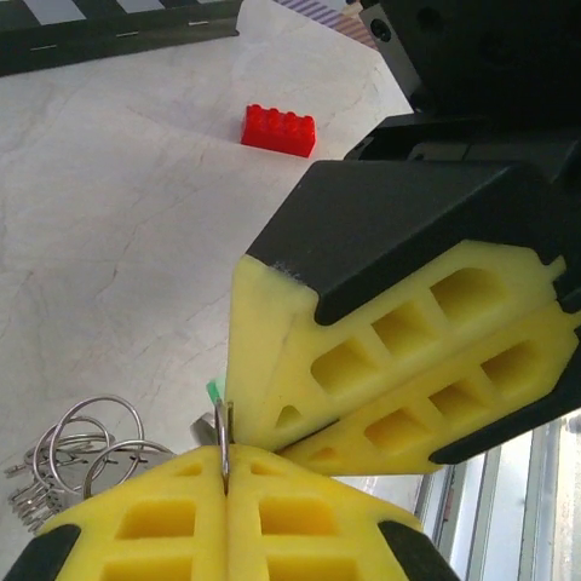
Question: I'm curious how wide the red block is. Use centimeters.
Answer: 3.3cm

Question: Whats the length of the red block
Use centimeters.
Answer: 6.3cm

